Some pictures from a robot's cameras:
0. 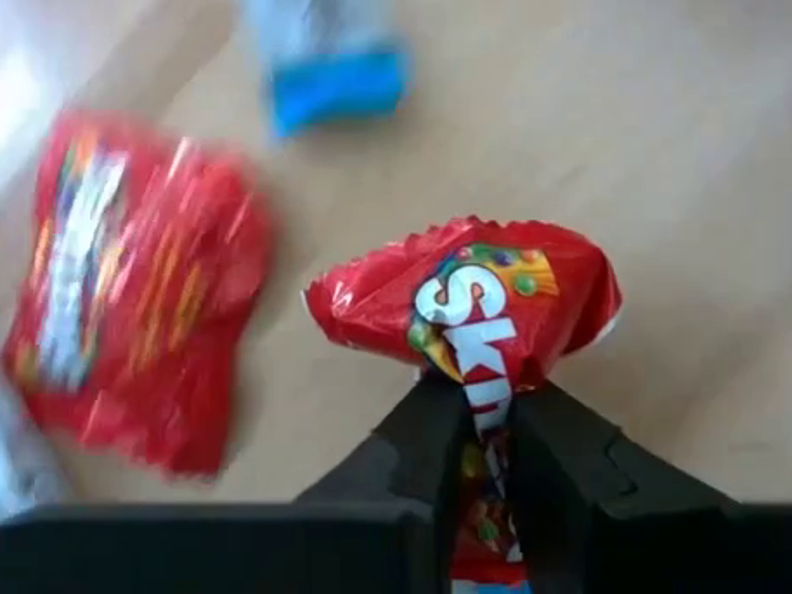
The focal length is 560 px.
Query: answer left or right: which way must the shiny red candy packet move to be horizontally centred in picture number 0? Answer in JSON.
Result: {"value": "right"}
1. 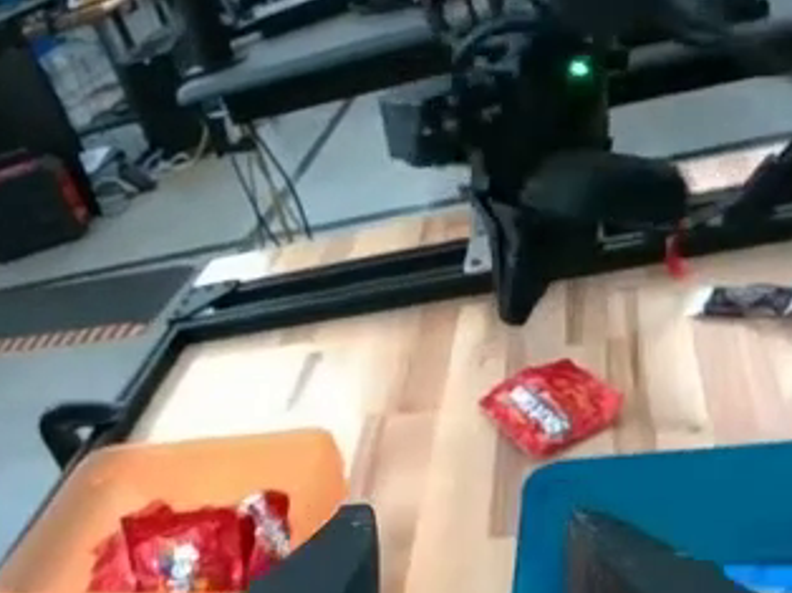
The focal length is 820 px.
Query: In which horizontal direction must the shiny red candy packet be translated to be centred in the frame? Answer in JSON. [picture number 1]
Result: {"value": "left"}
